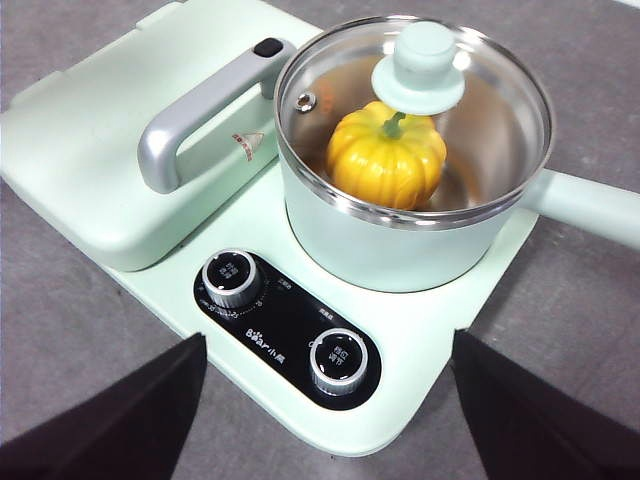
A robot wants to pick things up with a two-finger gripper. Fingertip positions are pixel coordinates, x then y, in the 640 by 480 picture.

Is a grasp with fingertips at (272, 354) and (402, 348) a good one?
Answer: Yes

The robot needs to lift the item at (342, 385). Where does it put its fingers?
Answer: [[293, 356], [385, 373]]

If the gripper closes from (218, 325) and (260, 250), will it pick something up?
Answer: No

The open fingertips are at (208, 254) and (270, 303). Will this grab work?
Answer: Yes

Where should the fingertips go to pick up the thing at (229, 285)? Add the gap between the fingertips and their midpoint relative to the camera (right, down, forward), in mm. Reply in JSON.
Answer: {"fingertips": [[220, 233], [248, 338]], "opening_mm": 79, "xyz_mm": [-61, 29, 290]}

